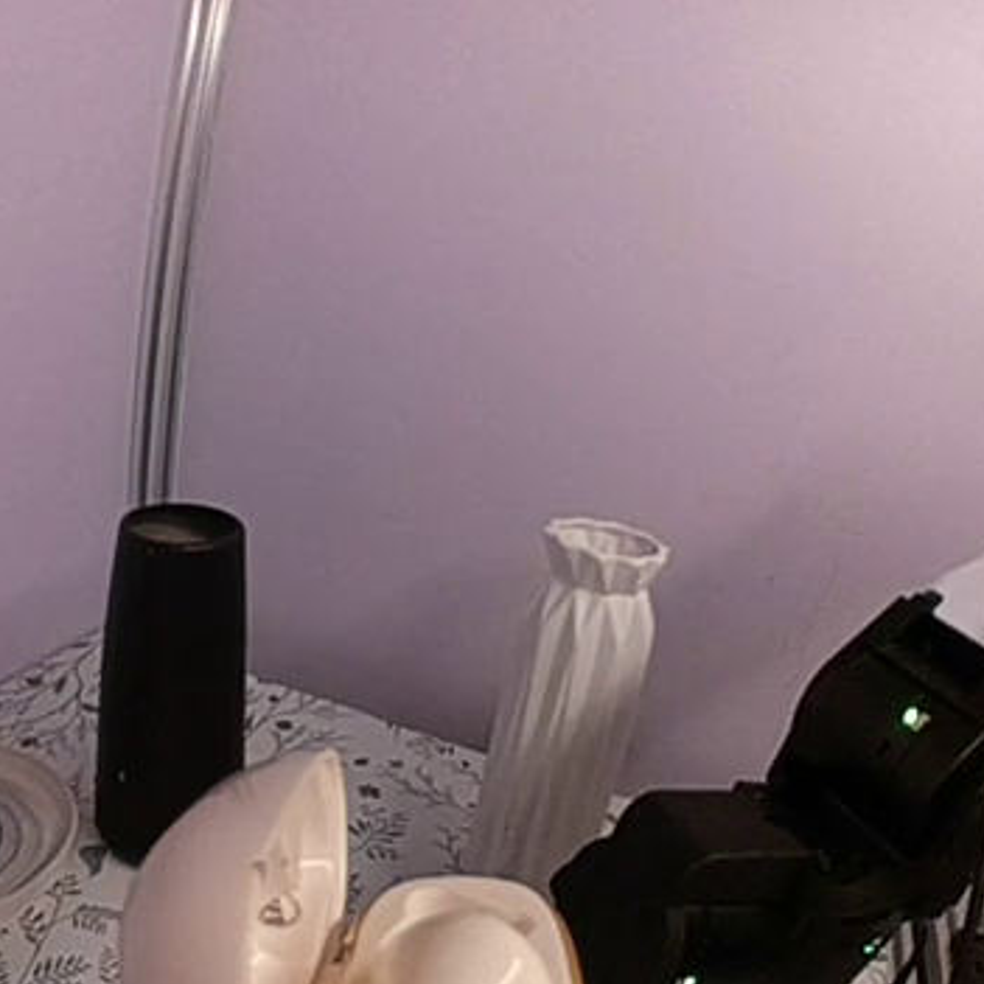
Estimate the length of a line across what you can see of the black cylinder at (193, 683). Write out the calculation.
True size: about 8.3 cm
Opposite edges: (103, 680), (246, 686)
Size in the image = sqrt((246 - 103)^2 + (686 - 680)^2) = 143 px
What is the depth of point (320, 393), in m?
0.77
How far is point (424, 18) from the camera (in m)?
0.64
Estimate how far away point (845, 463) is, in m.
0.64
